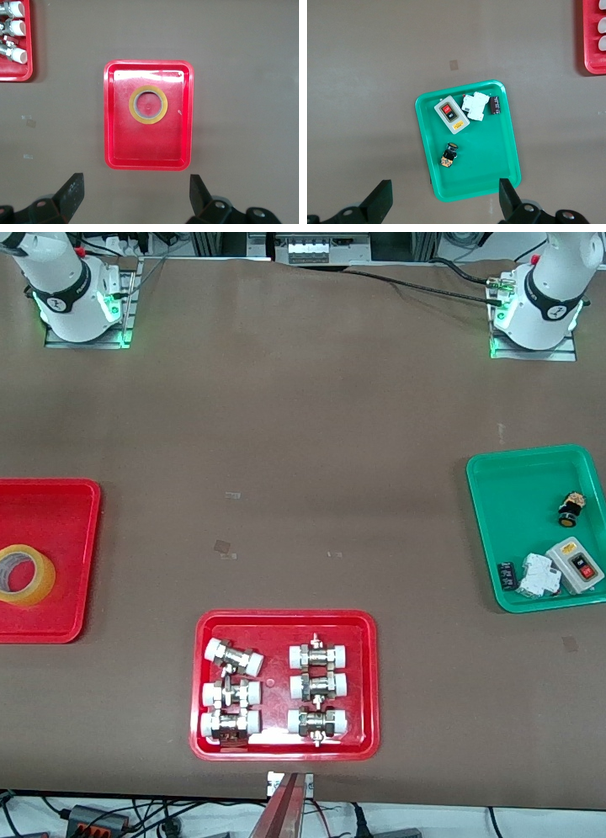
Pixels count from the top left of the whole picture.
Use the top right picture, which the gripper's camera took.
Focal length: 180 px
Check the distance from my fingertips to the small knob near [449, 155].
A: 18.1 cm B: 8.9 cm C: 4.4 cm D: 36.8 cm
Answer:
D
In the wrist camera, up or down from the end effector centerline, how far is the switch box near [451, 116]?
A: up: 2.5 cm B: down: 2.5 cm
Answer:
A
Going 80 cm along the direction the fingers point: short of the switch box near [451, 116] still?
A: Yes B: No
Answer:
B
